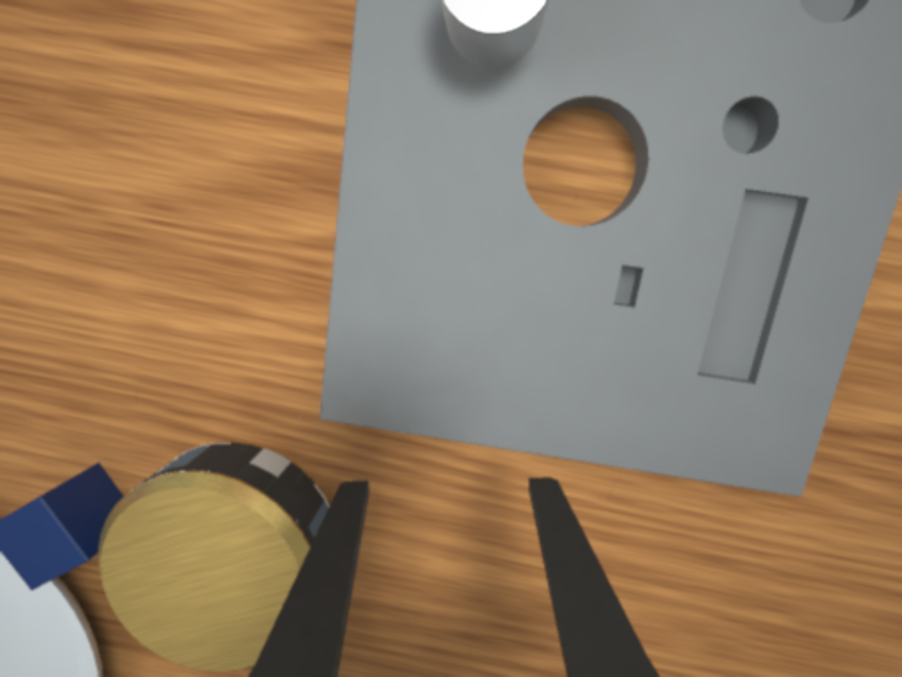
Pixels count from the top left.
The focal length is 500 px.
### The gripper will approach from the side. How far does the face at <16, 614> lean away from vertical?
Roughly 90 degrees.

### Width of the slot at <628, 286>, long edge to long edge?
Roughly 0.7cm.

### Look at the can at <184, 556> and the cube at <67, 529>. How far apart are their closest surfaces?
Roughly 0.5cm.

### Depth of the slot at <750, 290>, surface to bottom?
Roughly 0.5cm.

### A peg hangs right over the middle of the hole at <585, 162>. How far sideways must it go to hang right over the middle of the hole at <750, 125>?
Roughly 5.2cm.

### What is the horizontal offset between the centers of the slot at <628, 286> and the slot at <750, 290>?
Roughly 4.0cm.

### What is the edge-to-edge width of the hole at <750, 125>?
Roughly 1.7cm.

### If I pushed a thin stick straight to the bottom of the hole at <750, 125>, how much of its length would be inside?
Roughly 1.3cm.

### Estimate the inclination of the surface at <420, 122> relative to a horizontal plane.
Roughly 0 degrees.

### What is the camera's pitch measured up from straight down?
Roughly 13 degrees.

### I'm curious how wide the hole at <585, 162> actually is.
Roughly 4.0cm.

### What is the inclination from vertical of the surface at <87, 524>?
Roughly 0 degrees.

